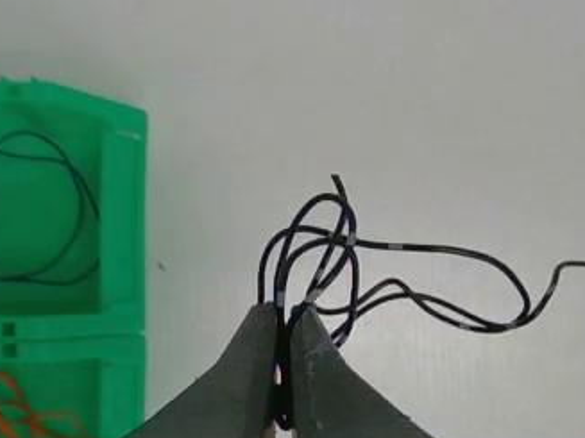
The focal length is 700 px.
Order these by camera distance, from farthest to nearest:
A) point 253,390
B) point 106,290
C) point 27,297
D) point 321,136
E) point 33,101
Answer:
point 321,136, point 27,297, point 106,290, point 33,101, point 253,390

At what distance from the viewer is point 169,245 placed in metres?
0.404

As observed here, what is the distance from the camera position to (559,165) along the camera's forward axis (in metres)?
0.429

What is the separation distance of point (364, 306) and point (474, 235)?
8.0 centimetres

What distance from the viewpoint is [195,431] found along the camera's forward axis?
8.1 centimetres

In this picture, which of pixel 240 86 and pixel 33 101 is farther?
pixel 240 86

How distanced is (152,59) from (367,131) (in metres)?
0.133

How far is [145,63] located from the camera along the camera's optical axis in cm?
41.4

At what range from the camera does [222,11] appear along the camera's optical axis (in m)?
0.421

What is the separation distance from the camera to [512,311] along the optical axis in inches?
16.43

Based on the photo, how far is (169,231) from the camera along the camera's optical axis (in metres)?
0.405

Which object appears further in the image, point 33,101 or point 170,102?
point 170,102

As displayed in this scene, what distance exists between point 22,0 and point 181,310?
20.3cm

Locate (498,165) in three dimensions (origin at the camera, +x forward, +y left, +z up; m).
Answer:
(0.426, -0.125, 0.032)

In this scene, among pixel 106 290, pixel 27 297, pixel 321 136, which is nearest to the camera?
pixel 106 290

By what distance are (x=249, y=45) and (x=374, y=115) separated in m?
0.085

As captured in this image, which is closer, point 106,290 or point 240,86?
point 106,290

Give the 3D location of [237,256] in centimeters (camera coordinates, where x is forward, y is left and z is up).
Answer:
(40.7, 3.2, -2.2)

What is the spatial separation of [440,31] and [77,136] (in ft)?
0.735

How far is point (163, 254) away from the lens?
0.403 meters

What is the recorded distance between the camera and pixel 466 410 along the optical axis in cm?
40.9

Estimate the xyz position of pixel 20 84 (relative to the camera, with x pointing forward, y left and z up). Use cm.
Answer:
(33.0, 12.7, 6.3)

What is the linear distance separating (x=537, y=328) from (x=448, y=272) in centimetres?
6.4
